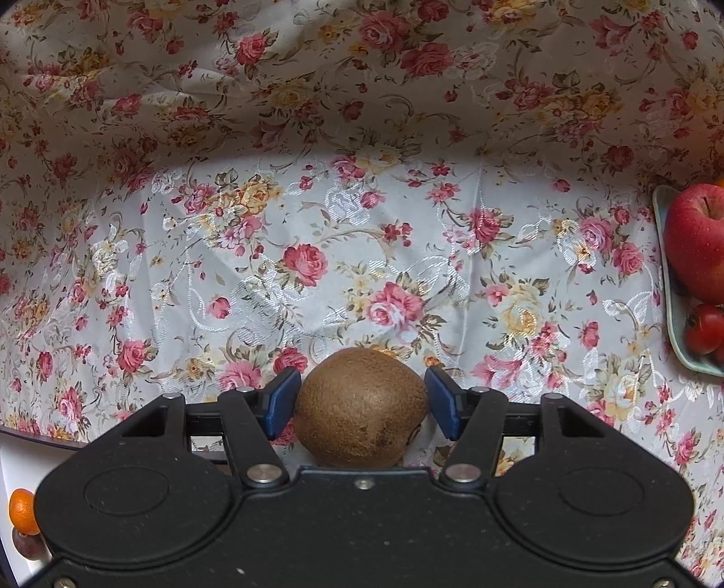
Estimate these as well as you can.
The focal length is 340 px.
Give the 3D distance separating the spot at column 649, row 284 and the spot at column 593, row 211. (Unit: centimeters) 6.2
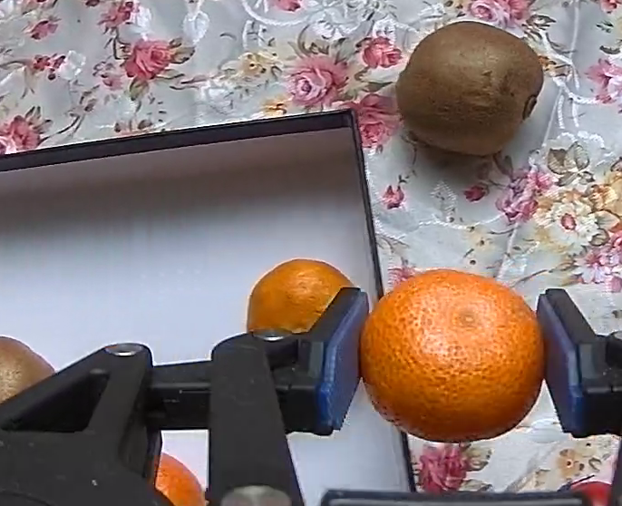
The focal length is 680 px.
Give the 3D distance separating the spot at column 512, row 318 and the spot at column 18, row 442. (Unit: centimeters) 9.0
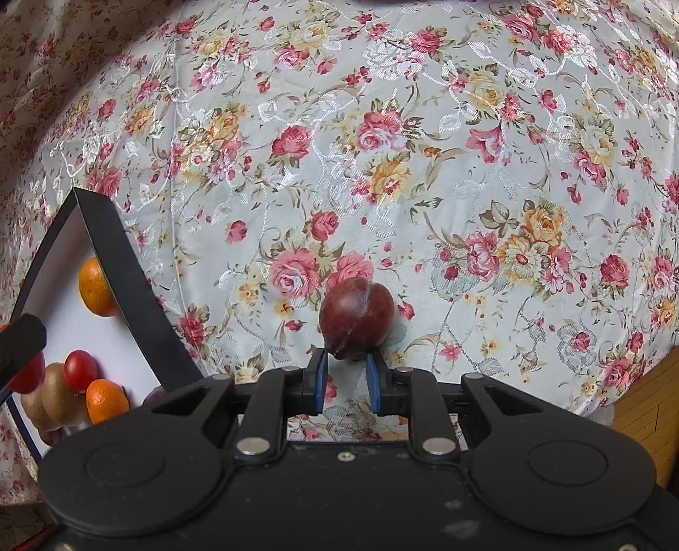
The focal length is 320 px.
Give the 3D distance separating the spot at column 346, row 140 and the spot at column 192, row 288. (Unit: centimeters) 12.7
